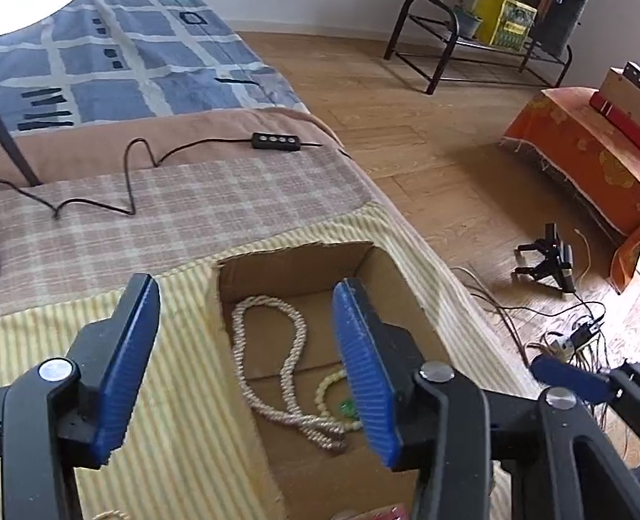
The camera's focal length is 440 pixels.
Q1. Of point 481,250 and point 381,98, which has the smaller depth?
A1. Point 481,250

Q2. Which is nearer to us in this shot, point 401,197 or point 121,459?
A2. Point 121,459

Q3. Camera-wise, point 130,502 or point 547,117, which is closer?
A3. Point 130,502

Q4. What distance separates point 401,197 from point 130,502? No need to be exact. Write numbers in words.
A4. One hundred four centimetres

